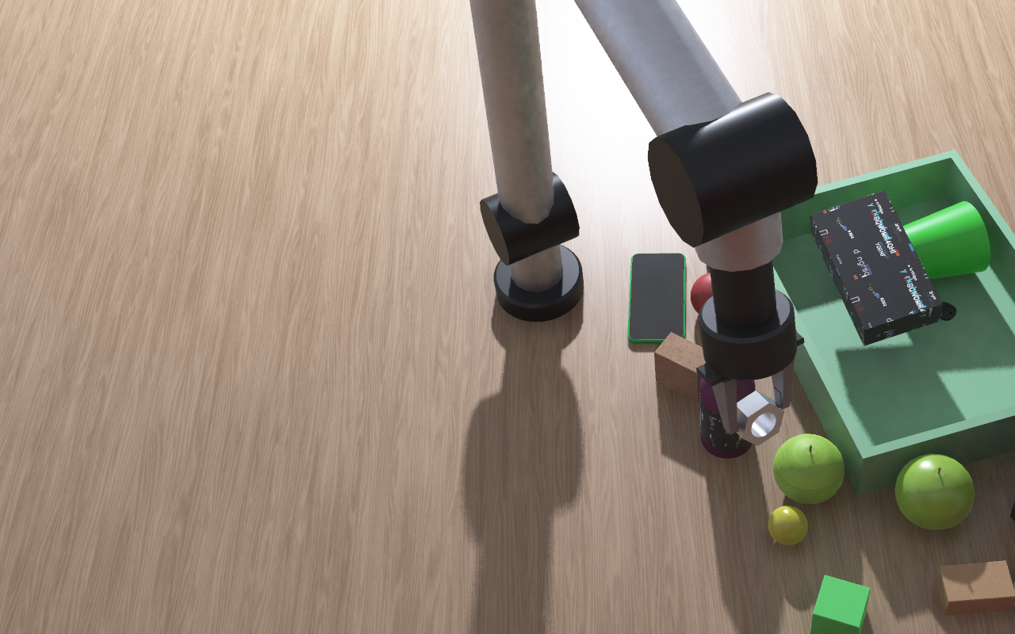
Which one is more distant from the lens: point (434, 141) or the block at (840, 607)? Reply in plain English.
It's point (434, 141).
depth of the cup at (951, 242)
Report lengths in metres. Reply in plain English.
About 1.67 meters from the camera.
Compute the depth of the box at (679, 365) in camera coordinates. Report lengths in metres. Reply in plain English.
That's 1.63 meters.
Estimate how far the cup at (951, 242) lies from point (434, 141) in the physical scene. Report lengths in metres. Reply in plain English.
~0.75 meters
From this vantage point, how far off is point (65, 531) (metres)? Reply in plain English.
The depth is 1.65 meters.
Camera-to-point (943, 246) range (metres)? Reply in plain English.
Its depth is about 1.67 meters.
